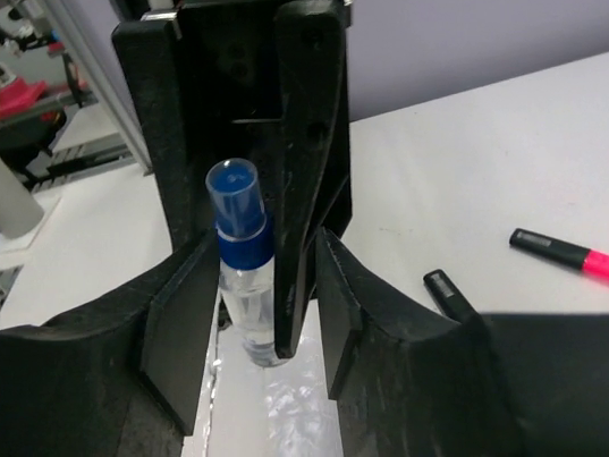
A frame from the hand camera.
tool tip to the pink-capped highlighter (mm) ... 423
